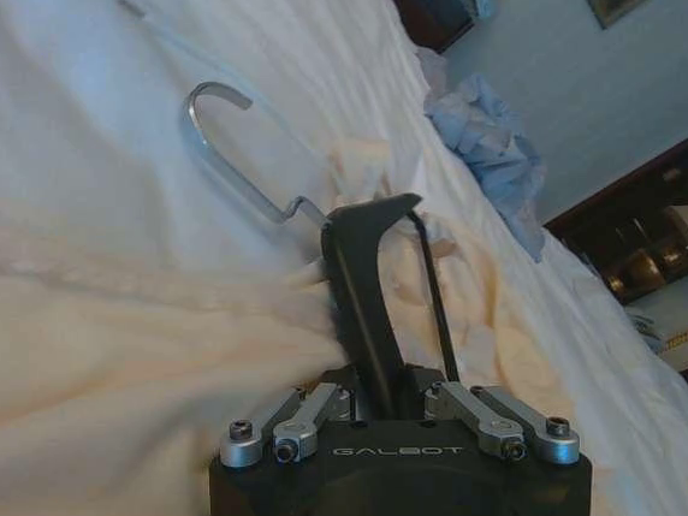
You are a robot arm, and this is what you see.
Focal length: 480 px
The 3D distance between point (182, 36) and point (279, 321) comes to 183mm.
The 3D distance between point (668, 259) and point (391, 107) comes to 2221mm.
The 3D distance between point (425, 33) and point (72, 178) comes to 2754mm.
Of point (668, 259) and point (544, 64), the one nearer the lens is point (668, 259).
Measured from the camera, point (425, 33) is 2586mm away.
